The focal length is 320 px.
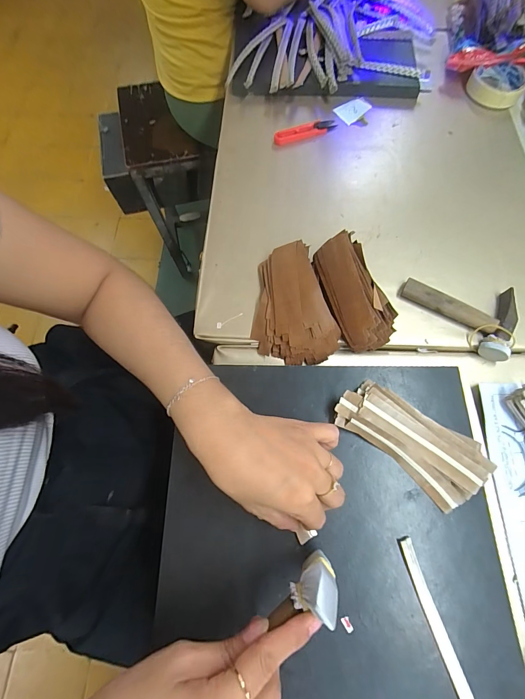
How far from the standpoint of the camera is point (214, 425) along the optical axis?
0.251 metres

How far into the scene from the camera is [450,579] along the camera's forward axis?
0.925 feet

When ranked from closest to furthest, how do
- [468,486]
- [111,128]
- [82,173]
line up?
1. [468,486]
2. [111,128]
3. [82,173]

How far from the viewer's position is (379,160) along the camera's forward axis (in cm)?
45.2

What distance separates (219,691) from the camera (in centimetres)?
19.5

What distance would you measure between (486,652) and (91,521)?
381 millimetres

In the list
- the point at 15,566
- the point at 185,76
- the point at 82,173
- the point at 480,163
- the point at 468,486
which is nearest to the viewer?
the point at 468,486

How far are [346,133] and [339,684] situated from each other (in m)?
0.642

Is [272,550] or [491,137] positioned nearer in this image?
[272,550]

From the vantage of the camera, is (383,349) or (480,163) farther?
(480,163)

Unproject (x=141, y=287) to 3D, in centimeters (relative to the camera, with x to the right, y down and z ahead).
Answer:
(-11.8, -6.2, 32.3)

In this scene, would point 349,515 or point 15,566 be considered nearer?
point 349,515

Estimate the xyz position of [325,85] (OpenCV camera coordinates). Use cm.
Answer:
(10.0, -41.9, 47.9)

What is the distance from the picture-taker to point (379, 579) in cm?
28.5

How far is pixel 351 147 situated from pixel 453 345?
33.1 cm

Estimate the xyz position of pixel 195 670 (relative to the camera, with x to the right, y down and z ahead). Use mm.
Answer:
(-40, 195, 209)

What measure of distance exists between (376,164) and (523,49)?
1.019 ft

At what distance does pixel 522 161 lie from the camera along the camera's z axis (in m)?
0.437

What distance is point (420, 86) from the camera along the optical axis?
0.482 meters

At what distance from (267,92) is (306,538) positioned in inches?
23.88

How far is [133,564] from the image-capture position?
417mm

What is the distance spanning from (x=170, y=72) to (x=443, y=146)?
55.8cm

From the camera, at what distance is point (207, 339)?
38.1cm
